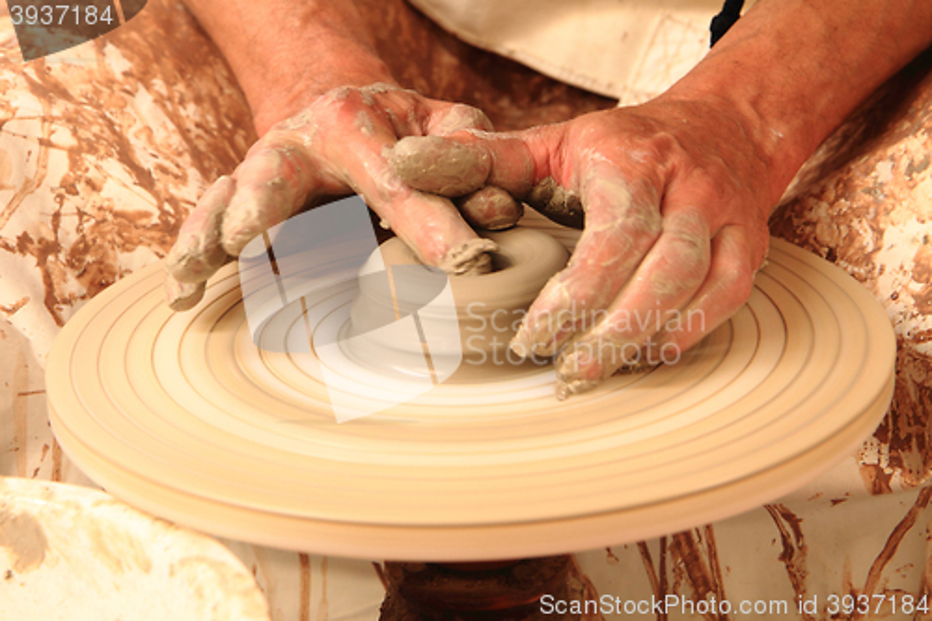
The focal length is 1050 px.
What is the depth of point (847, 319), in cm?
53.2
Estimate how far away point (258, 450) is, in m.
0.450
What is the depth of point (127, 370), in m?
0.523
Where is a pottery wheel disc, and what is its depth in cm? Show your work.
Pixel: (465, 437)
Endpoints: (54, 429), (882, 414)
Span in the image = √((882 - 54)² + (429 - 414)²) = 828 px
Physical span ≈ 36.0 cm
Distance = focal length × physical span / span in the image = 1050 × 36.0 / 828 = 45.7 cm
